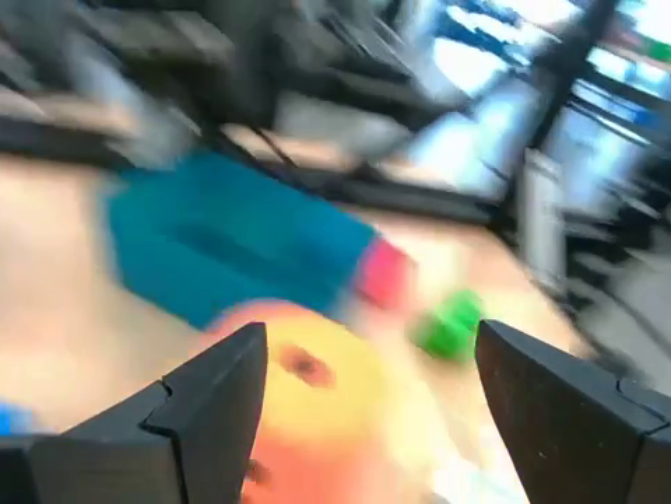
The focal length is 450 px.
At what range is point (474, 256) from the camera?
0.504 metres

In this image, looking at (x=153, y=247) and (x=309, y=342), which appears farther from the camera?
(x=153, y=247)

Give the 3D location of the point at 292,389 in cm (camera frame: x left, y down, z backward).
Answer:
(1.8, 5.8, -18.9)

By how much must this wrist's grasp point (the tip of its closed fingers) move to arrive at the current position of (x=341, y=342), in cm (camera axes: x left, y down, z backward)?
(0.5, 2.4, -11.1)

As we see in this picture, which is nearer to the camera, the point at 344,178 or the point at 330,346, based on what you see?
the point at 330,346

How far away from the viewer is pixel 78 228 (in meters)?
0.365

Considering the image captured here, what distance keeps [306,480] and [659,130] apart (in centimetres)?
63.6

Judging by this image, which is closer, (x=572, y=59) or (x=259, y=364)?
(x=259, y=364)

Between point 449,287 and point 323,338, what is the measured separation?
9.73 inches

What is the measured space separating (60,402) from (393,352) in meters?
0.220

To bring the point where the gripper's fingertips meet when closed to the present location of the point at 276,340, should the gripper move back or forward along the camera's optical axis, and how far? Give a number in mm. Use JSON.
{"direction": "forward", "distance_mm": 99}

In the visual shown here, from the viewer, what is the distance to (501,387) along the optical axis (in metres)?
0.093

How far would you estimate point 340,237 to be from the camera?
368mm

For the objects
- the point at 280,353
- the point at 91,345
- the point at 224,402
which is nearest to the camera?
the point at 224,402

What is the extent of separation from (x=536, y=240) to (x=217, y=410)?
49.9cm

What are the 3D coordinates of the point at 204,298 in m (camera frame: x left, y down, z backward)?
(0.083, 0.030, -0.286)

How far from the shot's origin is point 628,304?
2096mm

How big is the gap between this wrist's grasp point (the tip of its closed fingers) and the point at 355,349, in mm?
114

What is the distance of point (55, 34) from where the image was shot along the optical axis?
17.8cm

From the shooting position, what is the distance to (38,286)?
0.996 ft

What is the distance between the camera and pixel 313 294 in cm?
37.6

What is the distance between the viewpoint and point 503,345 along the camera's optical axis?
9.2 centimetres

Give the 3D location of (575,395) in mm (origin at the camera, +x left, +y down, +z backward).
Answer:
(-37, 22, -70)

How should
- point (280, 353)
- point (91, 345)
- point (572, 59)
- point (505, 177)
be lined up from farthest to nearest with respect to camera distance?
point (505, 177), point (572, 59), point (91, 345), point (280, 353)

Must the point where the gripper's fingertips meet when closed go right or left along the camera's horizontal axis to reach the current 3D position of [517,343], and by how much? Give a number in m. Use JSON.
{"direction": "right", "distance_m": 0.028}

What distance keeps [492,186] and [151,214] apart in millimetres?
396

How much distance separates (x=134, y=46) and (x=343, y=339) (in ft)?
0.576
